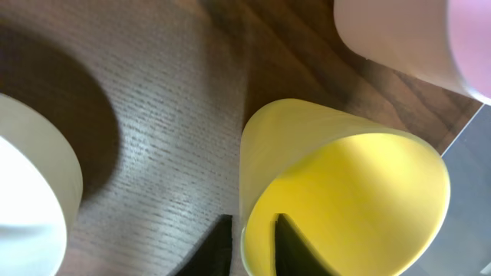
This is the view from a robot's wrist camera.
fingertip approach offset of the cup at (40, 167) - 0.015 m
required lateral move for the cup at (40, 167) - Left
wrist cam up-down from the tool axis to the cup at (40, 167) - Up by 0.017 m
